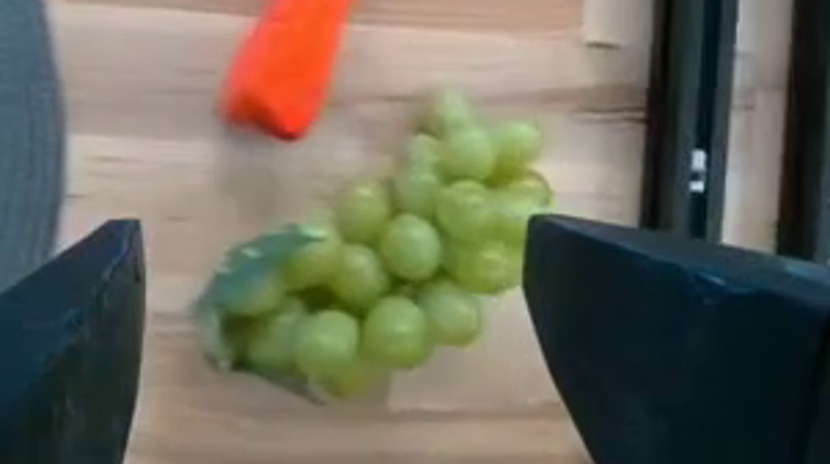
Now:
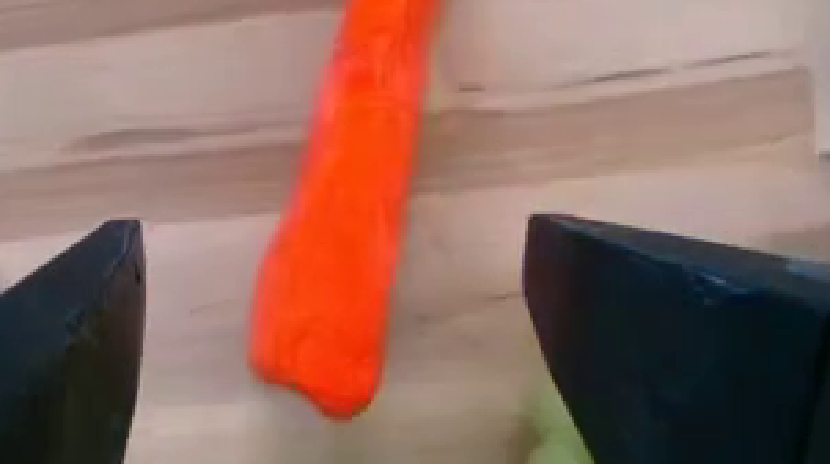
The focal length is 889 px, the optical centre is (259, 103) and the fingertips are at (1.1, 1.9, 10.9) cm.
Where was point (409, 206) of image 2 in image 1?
[344, 29]
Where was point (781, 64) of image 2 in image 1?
out of view
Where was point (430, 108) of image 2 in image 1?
out of view
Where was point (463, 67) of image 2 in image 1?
out of view
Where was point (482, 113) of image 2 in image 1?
out of view
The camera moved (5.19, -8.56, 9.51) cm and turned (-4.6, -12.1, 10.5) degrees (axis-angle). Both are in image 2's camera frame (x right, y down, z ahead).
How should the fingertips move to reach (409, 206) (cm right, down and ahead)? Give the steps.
Match in image 1: (344, 29)
Lens distortion: small
With the camera's turn undone = (344, 29) rotated by (4.6, 12.1, -10.5) degrees = (519, -81)
Disparity in y = -81 - 206 = -287 px
Pixels from centre = -81 - 103 = -184 px
Depth = (focal length * move down - pixels from centre * move ahead) / disparity = (889 * (-8.56) - (-184) * 9.51) / (-287) = (-7609.84 - (-1749.84)) / (-287) = -5860 / (-287) = 20.4 cm
Right of the camera = (x - centre x) * depth / focal length = (409 - 259) * 20.4 / 889 = 3.4 cm
Down from the camera = (y - centre y) * depth / focal length = (206 - 103) * 20.4 / 889 = 2.4 cm
Offset = (right, down, depth) - fingertips = (3.4, 2.4, 20.4) - (1.1, 1.9, 10.9) = (2.3, 0.5, 9.5) cm
Would closing now pinch that exact spot? no
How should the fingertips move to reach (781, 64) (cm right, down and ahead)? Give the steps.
Match in image 1: out of view, so can't triangulate
Estimated depth: about 19.3 cm
Right of the camera: about 11.5 cm
Down from the camera: about -0.8 cm
Offset = (right, down, depth) - fingertips = (11.5, -0.8, 19.3) - (1.1, 1.9, 10.9) = (10.4, -2.7, 8.4) cm
Would closing now pinch that exact spot? no
